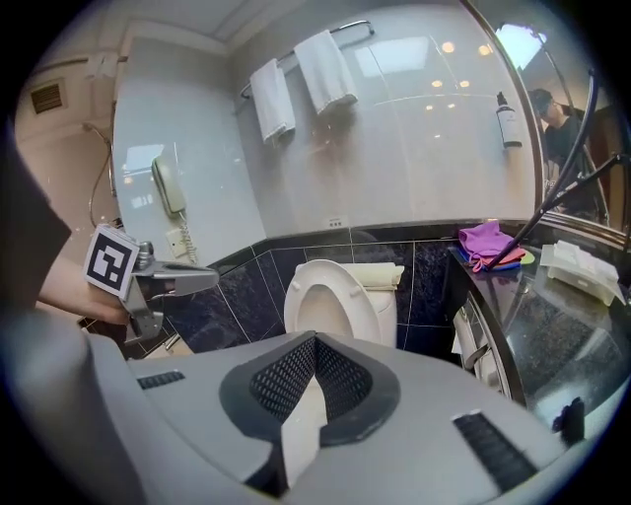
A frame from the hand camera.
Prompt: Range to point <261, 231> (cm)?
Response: The depth is 76.2 cm.

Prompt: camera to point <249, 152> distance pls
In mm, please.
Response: Approximately 610 mm.

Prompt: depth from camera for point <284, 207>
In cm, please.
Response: I'd say 65.3 cm.

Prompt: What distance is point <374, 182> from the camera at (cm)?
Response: It's about 44.8 cm away.

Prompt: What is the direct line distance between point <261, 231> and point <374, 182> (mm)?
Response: The distance is about 588 mm.

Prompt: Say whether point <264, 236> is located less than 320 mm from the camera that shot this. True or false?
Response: false

